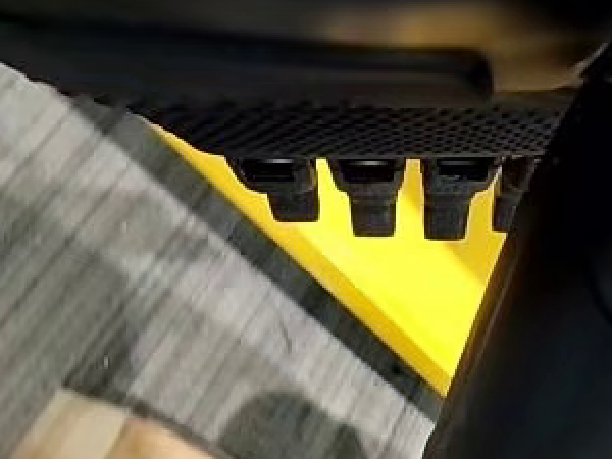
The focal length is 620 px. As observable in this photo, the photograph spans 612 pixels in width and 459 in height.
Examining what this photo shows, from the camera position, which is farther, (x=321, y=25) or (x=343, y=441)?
(x=343, y=441)

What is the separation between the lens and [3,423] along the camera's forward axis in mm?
554

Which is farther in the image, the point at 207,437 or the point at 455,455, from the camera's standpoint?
the point at 207,437

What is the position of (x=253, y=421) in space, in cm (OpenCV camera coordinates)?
(-5.3, 20.1, 65.1)

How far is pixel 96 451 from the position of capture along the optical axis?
43.4 cm

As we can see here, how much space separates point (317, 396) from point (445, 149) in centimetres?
63.2

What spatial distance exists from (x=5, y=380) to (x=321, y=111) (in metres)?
0.556

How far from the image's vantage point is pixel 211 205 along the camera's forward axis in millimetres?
665

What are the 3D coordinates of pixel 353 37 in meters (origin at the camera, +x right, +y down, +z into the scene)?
(0.004, -0.017, 0.057)

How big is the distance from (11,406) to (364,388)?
1.160 ft

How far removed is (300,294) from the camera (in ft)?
2.293

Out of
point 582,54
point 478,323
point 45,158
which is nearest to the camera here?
point 582,54

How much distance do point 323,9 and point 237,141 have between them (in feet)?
0.149

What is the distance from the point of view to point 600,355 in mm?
56

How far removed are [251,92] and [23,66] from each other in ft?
0.073

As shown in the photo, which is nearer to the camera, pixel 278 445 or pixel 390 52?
pixel 390 52

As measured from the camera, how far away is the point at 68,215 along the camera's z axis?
1.971 ft

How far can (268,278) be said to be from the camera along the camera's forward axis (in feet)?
2.242

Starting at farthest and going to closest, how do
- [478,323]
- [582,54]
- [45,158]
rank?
[45,158] → [478,323] → [582,54]

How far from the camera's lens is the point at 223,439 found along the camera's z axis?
0.634 metres

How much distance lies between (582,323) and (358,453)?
2.290 ft

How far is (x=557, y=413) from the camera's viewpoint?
0.197 feet

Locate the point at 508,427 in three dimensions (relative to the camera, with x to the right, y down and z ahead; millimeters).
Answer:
(22, 22, 65)
